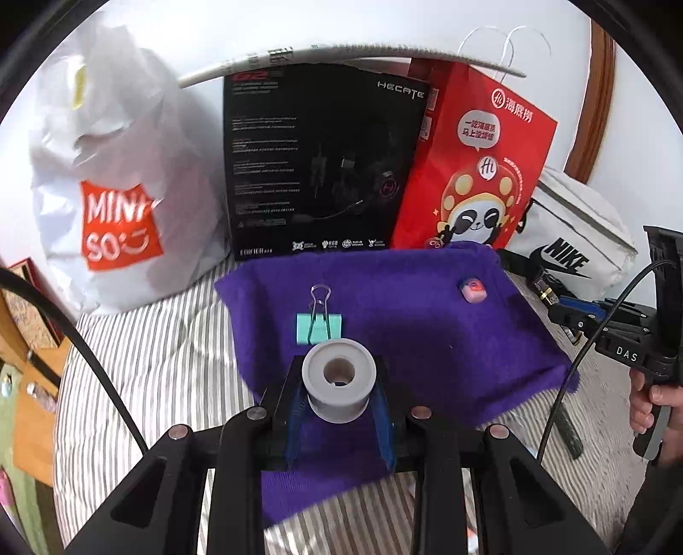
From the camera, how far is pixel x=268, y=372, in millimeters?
192
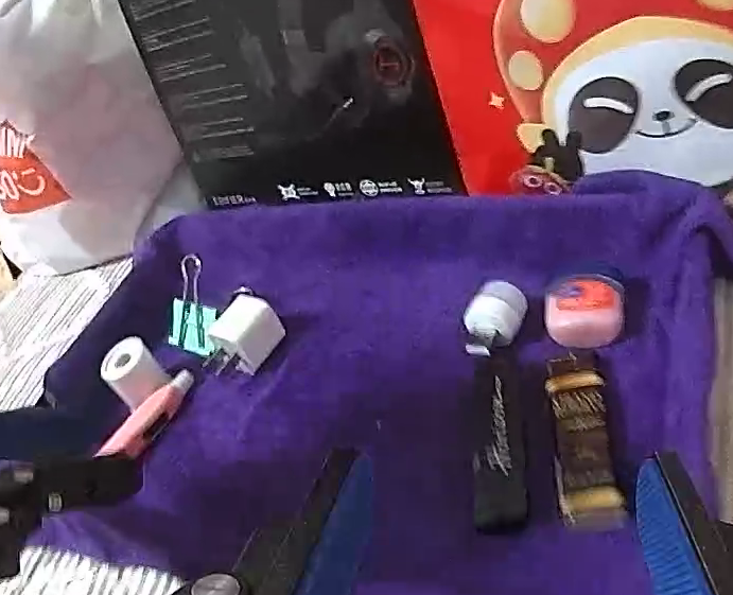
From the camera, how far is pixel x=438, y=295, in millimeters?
330
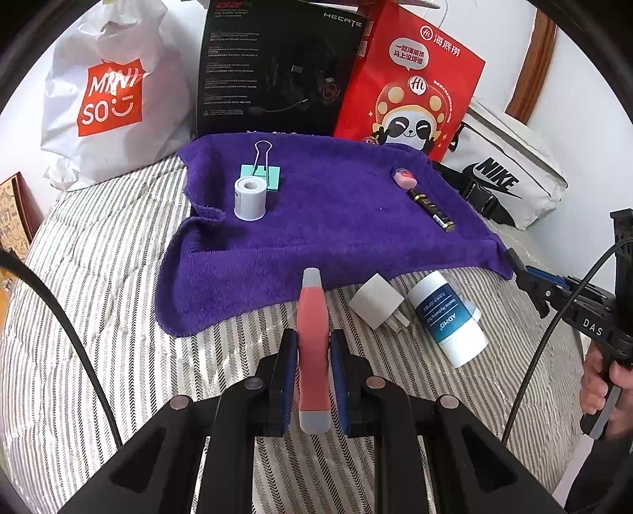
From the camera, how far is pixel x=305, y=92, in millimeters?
268
